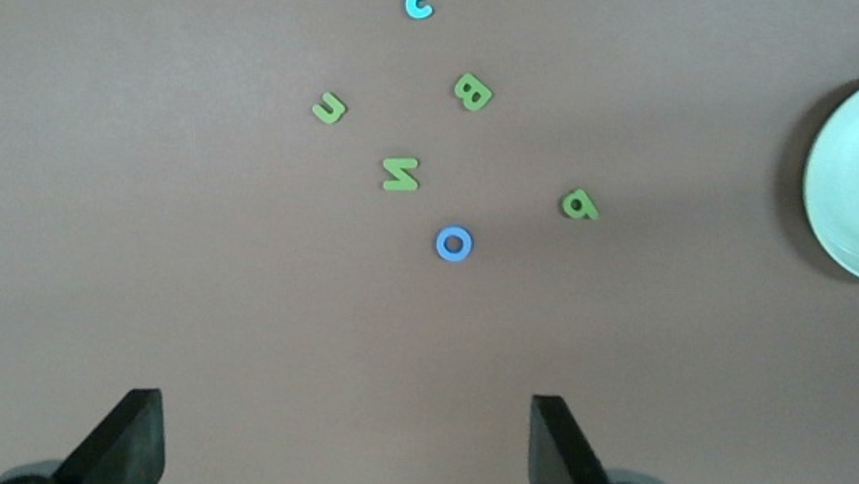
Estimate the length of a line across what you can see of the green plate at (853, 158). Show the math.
Physical span ≈ 16.2 cm
Opposite edges: (850, 97), (850, 271)
Span in pixels = 271 - 97 = 174 px
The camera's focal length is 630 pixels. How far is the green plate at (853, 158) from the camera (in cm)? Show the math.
Distance from the camera = focal length × physical span / span in pixels = 630 × 16.2 / 174 = 58.7 cm
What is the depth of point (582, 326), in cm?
61.1
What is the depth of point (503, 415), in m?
0.624
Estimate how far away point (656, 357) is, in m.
0.615
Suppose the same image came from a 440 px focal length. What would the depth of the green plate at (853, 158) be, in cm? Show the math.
Distance from the camera = focal length × physical span / span in pixels = 440 × 16.2 / 174 = 41.0 cm
